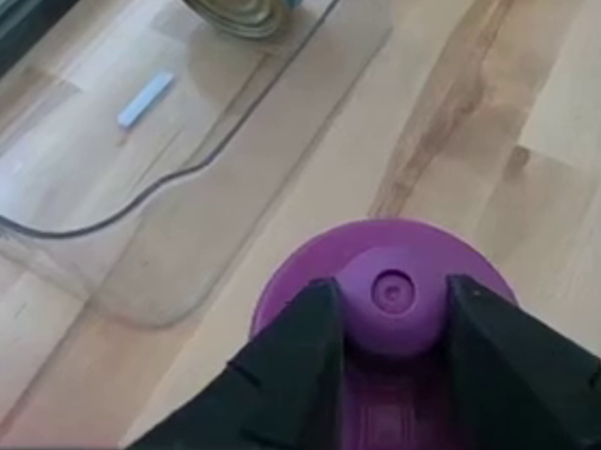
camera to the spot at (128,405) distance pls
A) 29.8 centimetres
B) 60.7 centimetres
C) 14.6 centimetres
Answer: A
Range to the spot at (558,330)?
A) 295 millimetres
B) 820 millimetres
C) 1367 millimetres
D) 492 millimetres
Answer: A
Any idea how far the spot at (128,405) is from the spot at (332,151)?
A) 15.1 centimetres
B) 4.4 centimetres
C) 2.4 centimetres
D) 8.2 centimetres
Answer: A
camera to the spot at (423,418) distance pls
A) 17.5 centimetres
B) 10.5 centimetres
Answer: B
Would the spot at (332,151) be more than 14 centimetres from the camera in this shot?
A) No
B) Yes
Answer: B
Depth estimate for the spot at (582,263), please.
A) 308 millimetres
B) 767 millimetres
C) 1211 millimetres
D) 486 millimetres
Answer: A
